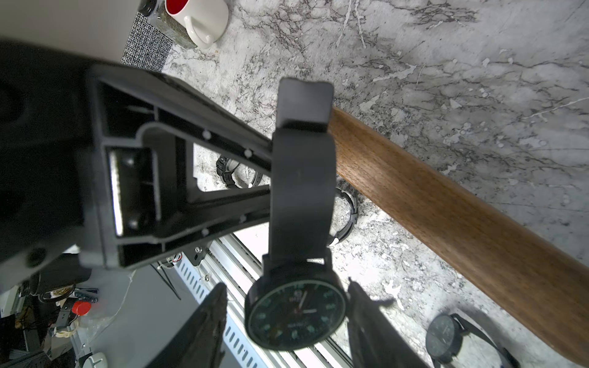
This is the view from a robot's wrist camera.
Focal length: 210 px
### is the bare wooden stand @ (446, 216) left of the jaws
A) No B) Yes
A

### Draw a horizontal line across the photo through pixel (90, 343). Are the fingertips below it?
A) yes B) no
B

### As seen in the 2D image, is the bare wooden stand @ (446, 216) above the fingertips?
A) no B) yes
B

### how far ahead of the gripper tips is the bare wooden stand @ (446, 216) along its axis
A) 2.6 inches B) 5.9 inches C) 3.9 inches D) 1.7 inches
A

